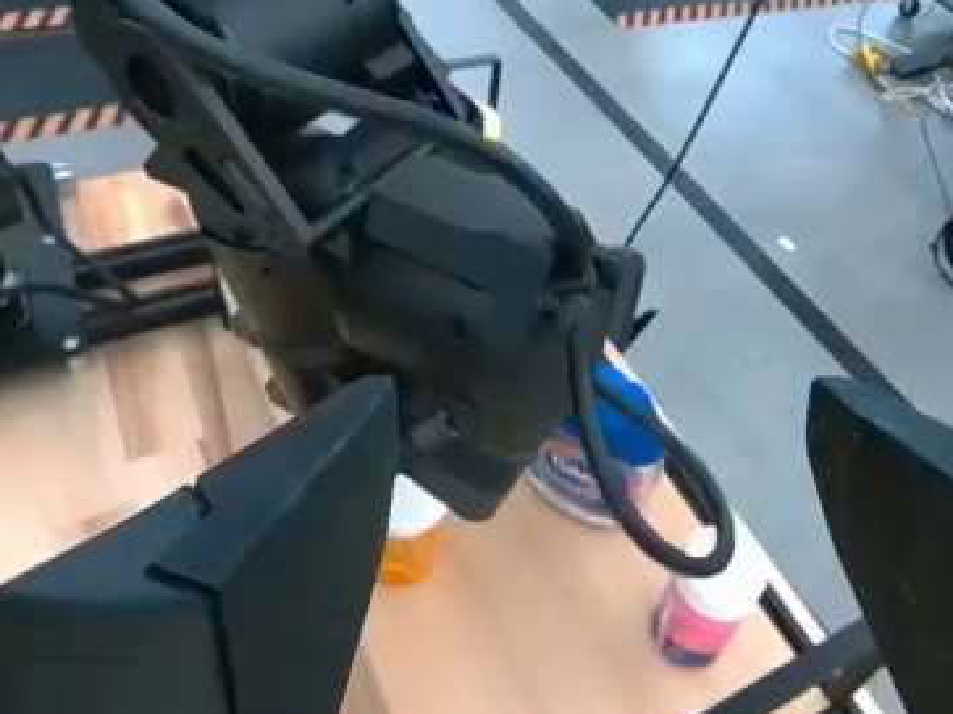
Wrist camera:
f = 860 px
Tool tip moves 6 in along its heading. Still short of the bottle near (565,479) afterwards? Reply YES or NO. Answer: YES.
Could you estimate how far the white cap near (723,597) is from the fingertips of the gripper? Answer: 12.2 in.
In camera terms, does the TCP go up or down to point at the bottle near (565,479)? Answer: Down.
